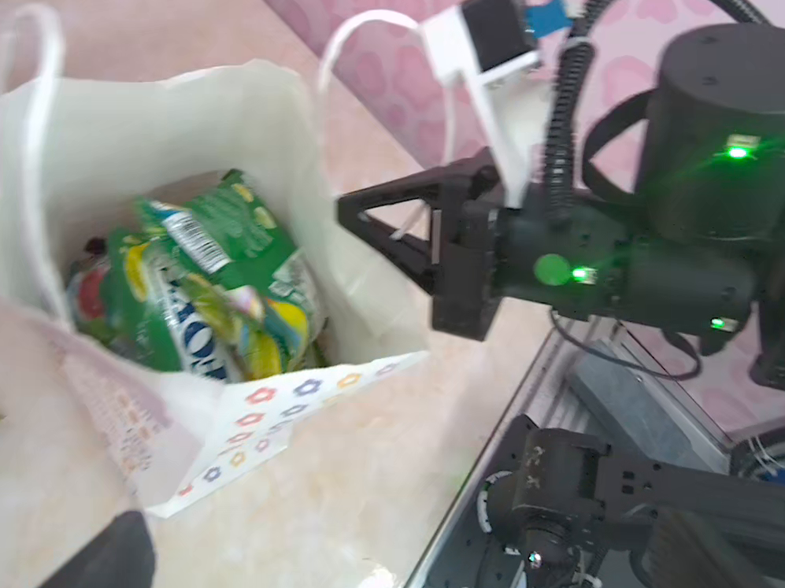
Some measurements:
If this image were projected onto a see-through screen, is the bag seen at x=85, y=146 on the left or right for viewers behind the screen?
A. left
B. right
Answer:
B. right
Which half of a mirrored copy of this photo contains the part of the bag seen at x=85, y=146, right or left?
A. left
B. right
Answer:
B. right
